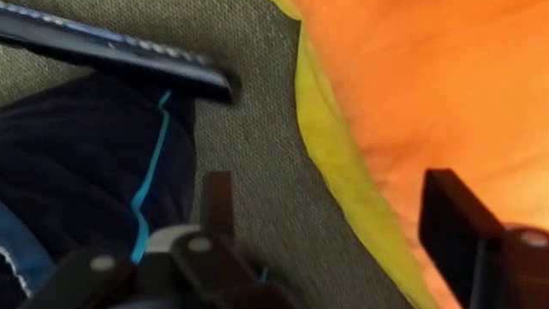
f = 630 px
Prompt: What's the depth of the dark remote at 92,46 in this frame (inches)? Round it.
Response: 17 in

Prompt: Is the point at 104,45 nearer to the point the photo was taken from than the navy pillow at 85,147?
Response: no

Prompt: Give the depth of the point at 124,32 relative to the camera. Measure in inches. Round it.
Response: 18 in

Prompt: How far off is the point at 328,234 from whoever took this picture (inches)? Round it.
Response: 19 in

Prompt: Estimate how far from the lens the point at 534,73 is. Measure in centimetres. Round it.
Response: 25 cm

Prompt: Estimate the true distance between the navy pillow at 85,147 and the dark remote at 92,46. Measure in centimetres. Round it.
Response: 11 cm

